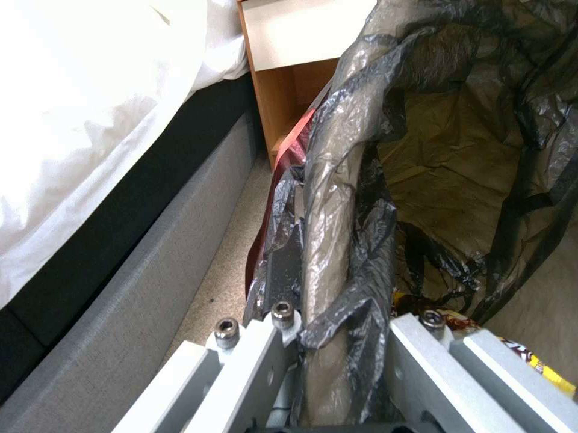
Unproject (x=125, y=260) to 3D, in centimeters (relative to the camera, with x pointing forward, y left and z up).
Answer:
(51.2, 27.9, -5.2)

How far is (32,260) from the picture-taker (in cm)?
33.4

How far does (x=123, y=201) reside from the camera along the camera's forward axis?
0.48 meters

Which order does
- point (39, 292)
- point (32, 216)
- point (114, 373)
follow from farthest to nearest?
point (114, 373)
point (39, 292)
point (32, 216)

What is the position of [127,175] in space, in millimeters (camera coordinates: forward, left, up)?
(475, 256, 53)

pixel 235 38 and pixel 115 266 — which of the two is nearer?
pixel 115 266

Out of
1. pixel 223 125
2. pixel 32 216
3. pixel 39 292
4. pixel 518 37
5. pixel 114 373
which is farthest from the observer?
pixel 223 125

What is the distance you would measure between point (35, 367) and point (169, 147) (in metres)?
0.32

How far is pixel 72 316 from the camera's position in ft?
1.46

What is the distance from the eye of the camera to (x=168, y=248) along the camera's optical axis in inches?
22.38

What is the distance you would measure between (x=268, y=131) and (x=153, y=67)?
1.667 ft

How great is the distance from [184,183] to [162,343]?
238 mm

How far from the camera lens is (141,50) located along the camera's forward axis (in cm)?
43.9

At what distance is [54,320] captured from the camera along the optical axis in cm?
42.4

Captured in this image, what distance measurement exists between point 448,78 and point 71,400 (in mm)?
558

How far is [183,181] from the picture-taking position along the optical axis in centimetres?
60.5

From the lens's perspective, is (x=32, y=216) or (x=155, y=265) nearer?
(x=32, y=216)

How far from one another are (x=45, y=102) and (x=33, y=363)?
27.2 centimetres

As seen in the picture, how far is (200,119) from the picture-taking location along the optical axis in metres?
0.63

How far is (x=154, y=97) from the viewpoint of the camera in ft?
1.50

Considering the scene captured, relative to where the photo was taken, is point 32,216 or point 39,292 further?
point 39,292

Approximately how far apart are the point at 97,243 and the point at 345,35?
24.92 inches

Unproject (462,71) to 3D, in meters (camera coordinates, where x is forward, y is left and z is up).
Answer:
(0.162, -0.096, 0.061)
